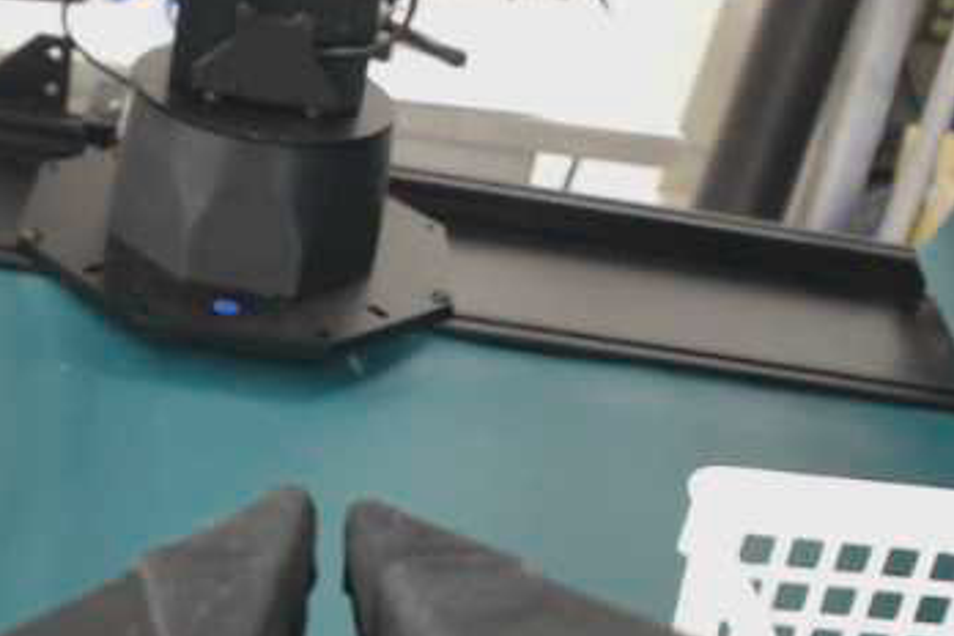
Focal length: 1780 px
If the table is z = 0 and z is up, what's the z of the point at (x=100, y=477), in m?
It's 0.000 meters up.

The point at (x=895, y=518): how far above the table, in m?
Its height is 0.116 meters.

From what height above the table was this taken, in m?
It's 0.379 meters up.

